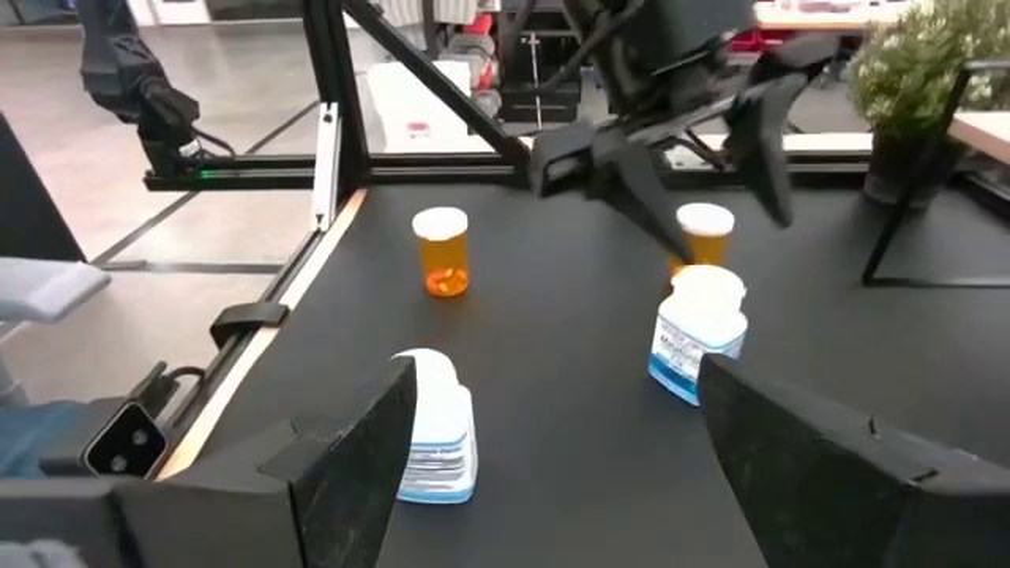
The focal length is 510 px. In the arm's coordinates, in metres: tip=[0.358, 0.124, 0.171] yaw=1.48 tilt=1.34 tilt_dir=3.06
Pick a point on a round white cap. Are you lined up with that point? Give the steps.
Round white cap: pixel (439, 223)
Spot straight below the gripper: below the picture
Gap right in the picture ≈ -0.073 m
Gap up in the picture ≈ 0.302 m
Picture right, in the arm's axes = (cos(yaw), sin(yaw)) = (cos(1.48), sin(1.48)) = (0.091, 0.996)
Picture up, in the arm's axes = (-sin(yaw), cos(yaw)) = (-0.996, 0.091)
Move = gap right × picture right + gap up × picture up = -0.073 × (0.091, 0.996) + 0.302 × (-0.996, 0.091) = (-0.307, -0.045) m
New position = tip + move = (0.358, 0.124) + (-0.307, -0.045) = (0.051, 0.079) m
Distance to move = √((-0.307)² + (-0.045)²) = 0.310 m
Lined up (within 0.02 m)? 0.310 ≥ 0.02, so no
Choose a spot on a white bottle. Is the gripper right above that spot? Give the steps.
White bottle: pixel (703, 321)
Spot straight below the gripper: below the picture
Gap right in the picture ≈ 0.101 m
Gap up in the picture ≈ 0.164 m
Picture right, in the arm's axes = (cos(yaw), sin(yaw)) = (cos(1.48), sin(1.48)) = (0.091, 0.996)
Picture up, in the arm's axes = (-sin(yaw), cos(yaw)) = (-0.996, 0.091)
Move = gap right × picture right + gap up × picture up = 0.101 × (0.091, 0.996) + 0.164 × (-0.996, 0.091) = (-0.154, 0.116) m
New position = tip + move = (0.358, 0.124) + (-0.154, 0.116) = (0.204, 0.240) m
Distance to move = √((-0.154)² + 0.116²) = 0.193 m
Lined up (within 0.02 m)? 0.193 ≥ 0.02, so no
